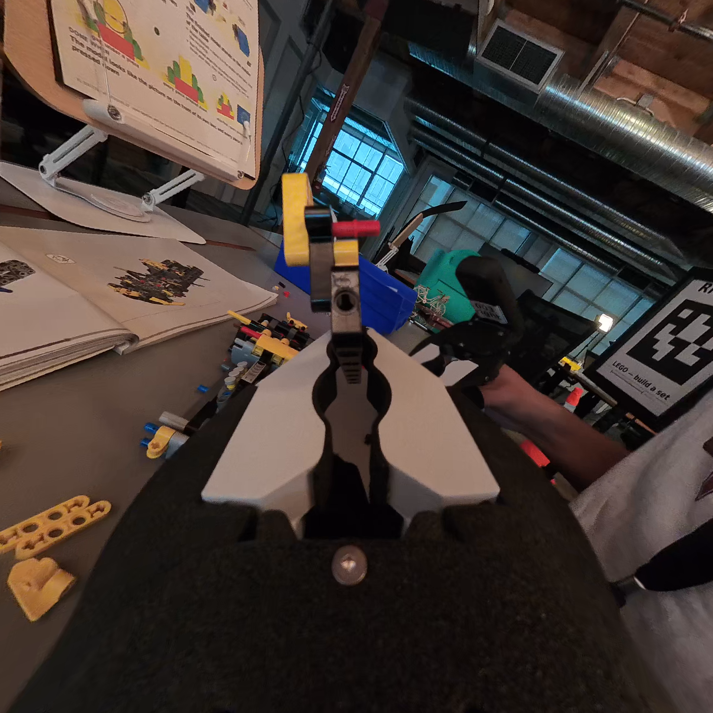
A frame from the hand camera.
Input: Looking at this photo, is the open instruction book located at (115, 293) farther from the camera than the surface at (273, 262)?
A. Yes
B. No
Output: B
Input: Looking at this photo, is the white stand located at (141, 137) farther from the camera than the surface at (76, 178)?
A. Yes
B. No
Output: B
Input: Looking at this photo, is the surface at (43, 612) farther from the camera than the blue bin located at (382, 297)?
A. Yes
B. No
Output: B
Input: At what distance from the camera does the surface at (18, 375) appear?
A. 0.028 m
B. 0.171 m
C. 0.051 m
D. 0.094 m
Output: B
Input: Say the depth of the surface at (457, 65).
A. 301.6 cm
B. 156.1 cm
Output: A
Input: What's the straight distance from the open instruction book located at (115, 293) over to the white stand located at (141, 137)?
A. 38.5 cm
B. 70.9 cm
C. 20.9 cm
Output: C
